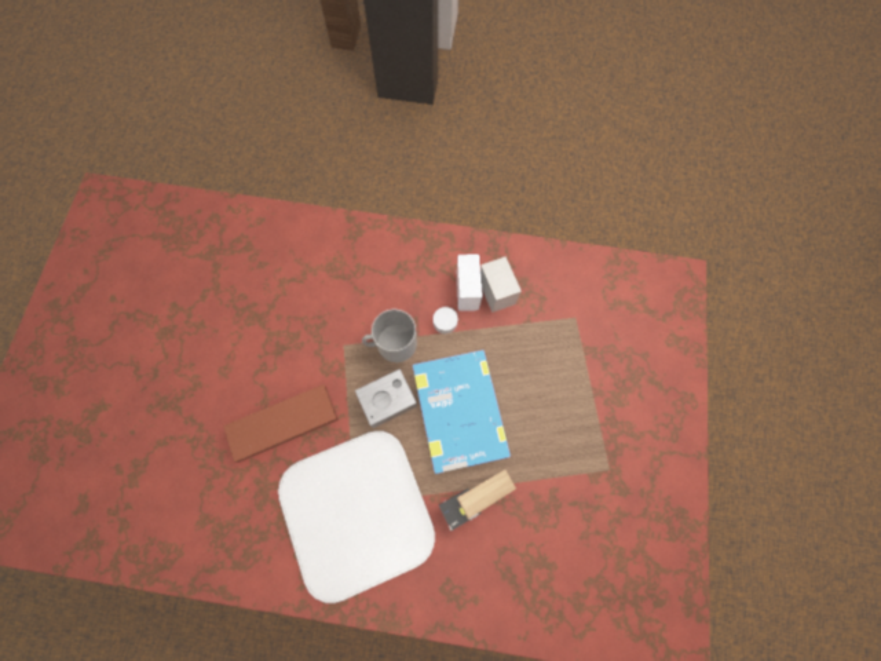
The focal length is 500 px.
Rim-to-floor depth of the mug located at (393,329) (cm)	9.8
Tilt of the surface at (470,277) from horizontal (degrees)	0
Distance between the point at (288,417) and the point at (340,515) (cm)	23.8
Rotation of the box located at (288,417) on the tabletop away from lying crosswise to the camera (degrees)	24
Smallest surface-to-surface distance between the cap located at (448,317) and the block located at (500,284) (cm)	8.8
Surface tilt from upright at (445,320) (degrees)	89
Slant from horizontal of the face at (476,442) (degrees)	0
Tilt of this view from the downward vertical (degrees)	18
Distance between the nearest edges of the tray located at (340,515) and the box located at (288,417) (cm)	5.2
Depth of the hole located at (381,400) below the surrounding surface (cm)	1.6
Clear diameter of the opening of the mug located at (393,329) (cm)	9.2
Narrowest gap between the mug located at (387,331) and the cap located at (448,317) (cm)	5.0
